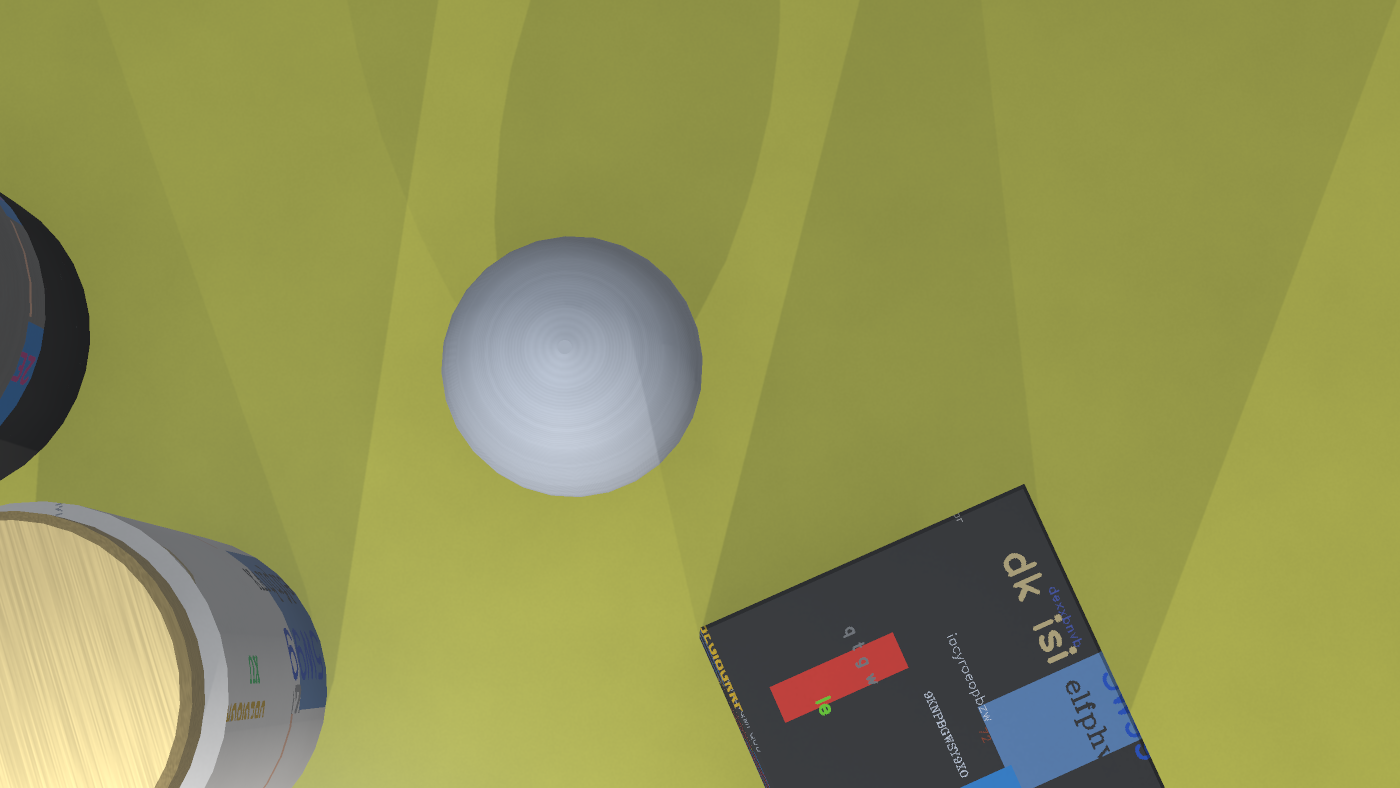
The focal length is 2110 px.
Operator: Please tell me the depth of the spot at pixel (164, 578) as seen from the camera. (Unit: millimetres)
Robot: 440
Operator: distance camera the ball at pixel (572, 366)
(Unit: millimetres)
Robot: 507
Operator: If I'm looking through this camera, how far away is the spot at pixel (282, 650) (millimetres)?
Robot: 504
Operator: What is the depth value of the spot at pixel (539, 630) (millimetres)?
Robot: 565
Operator: Distance from camera to the spot at pixel (554, 358) minus distance to the spot at pixel (180, 671): what is it (millimetres)?
Robot: 86
Operator: Please report the distance between the lens and the spot at pixel (49, 254). (Unit: millimetres)
Robot: 553
